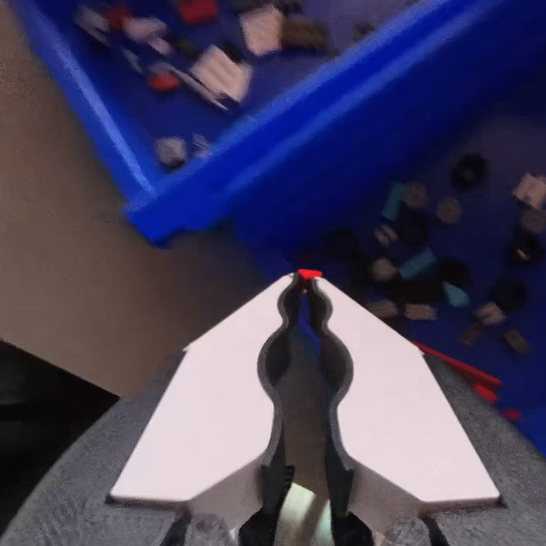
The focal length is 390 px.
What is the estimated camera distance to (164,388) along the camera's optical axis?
0.085m

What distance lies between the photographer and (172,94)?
0.981 ft

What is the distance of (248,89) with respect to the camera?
11.36 inches

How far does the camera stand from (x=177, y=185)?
0.609ft

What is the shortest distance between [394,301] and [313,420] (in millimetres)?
99

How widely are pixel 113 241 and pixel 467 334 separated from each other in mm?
256

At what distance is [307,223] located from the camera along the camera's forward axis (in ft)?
0.838

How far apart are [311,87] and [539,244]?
174 mm

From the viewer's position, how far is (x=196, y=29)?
30.0 centimetres

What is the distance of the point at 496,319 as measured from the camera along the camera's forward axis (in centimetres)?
23.4

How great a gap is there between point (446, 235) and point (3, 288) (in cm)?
32.1

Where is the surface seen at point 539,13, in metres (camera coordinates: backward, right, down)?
(-0.189, 0.127, -0.121)

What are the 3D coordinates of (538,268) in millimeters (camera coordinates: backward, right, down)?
(-242, 173, -2)

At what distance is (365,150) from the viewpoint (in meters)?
0.213

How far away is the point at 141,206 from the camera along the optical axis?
188 mm

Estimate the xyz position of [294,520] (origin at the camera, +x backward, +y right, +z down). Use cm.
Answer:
(-31.0, 1.9, 21.0)
